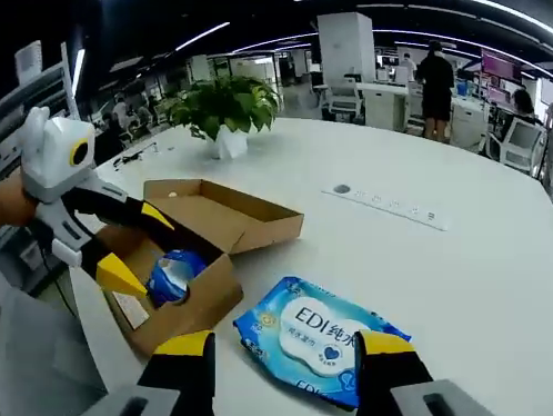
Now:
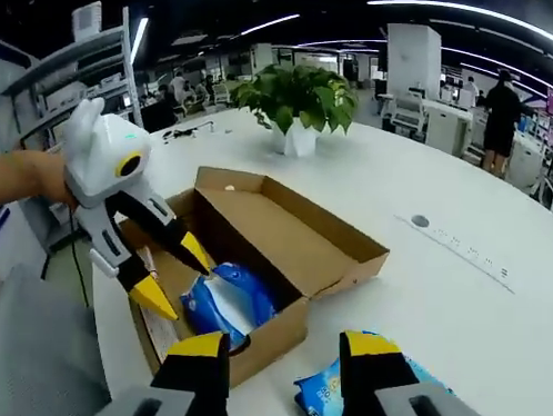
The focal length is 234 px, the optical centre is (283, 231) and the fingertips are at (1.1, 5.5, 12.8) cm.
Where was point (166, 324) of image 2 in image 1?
[134, 300]
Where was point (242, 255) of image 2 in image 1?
[186, 242]
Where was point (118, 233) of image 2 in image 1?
[77, 222]
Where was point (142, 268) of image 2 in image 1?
[103, 248]
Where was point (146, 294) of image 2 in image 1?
[110, 269]
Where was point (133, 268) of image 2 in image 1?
[95, 248]
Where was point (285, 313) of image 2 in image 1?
[213, 267]
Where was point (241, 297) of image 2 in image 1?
[186, 269]
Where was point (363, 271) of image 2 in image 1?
[280, 233]
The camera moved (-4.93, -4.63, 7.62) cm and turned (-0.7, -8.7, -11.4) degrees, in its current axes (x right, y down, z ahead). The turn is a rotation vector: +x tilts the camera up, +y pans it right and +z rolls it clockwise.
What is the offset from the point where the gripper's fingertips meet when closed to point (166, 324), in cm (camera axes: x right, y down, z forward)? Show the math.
Match in image 1: (134, 300)
Lens distortion: too large to triangulate
Depth ≈ 20.9 cm
Right of the camera ≈ -12.3 cm
Down from the camera ≈ 9.6 cm
From the fingertips = (right, down, depth) − fingertips = (-12.3, 9.6, 20.9) − (1.1, 5.5, 12.8) = (-13.4, 4.1, 8.1) cm
Between the fingers? no
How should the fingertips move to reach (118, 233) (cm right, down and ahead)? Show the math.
Match in image 1: (77, 222)
Lens distortion: too large to triangulate
Depth ≈ 17.3 cm
Right of the camera ≈ -14.9 cm
Down from the camera ≈ 0.1 cm
From the fingertips = (right, down, depth) − fingertips = (-14.9, 0.1, 17.3) − (1.1, 5.5, 12.8) = (-16.0, -5.4, 4.5) cm
Between the fingers? no
